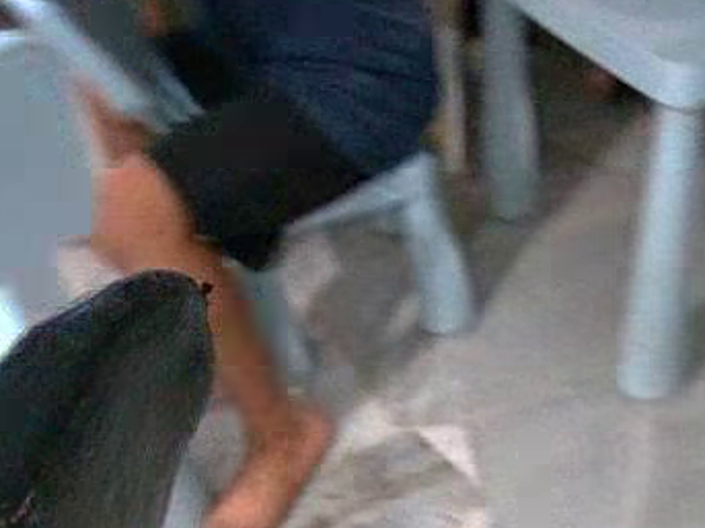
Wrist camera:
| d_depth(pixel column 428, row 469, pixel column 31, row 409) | 96.5 centimetres |
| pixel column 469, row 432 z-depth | 106.0 centimetres |
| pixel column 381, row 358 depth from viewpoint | 119.2 centimetres |
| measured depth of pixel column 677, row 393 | 103.7 centimetres |
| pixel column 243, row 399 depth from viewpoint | 101.7 centimetres |
